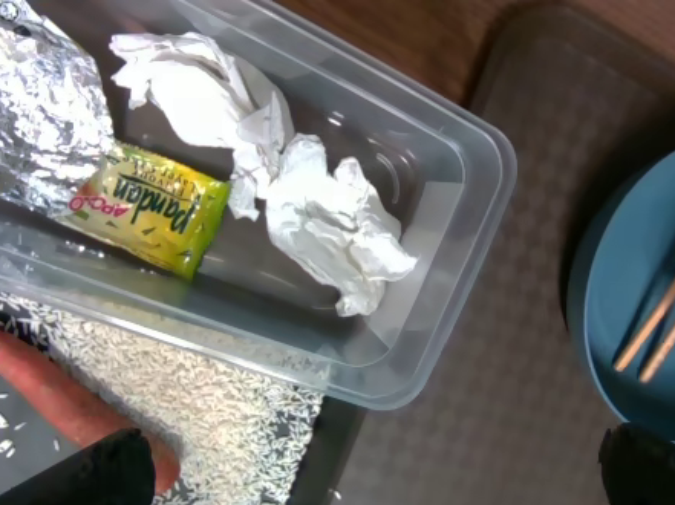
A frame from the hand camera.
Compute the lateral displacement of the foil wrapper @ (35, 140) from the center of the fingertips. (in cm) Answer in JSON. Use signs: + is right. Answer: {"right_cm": -16.4}
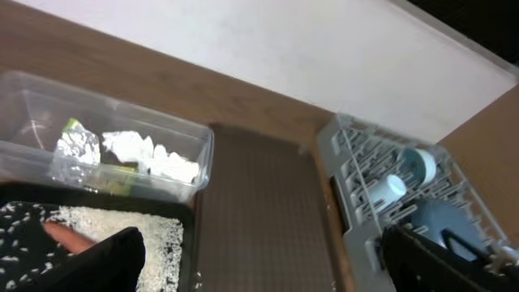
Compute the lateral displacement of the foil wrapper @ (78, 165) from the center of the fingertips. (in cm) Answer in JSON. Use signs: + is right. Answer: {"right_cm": -24.8}
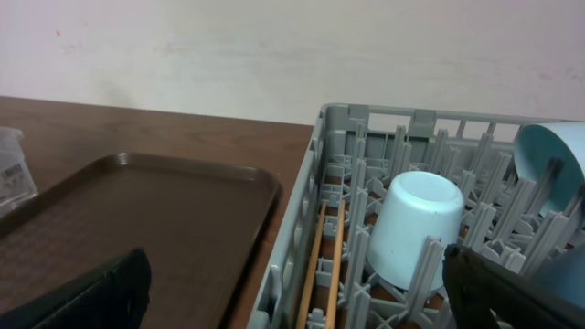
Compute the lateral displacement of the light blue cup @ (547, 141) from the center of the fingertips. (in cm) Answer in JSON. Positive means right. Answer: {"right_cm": 28.8}
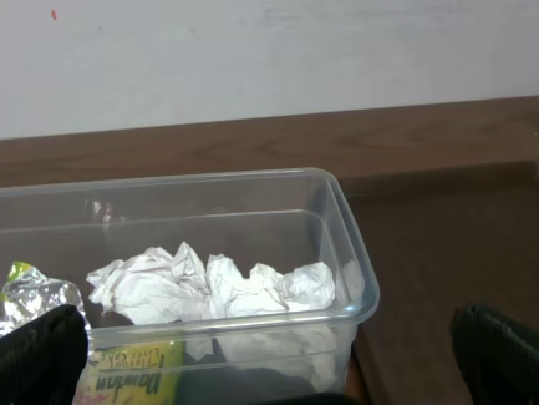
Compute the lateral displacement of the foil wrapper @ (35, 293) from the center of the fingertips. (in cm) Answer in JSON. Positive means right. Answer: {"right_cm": -15.8}
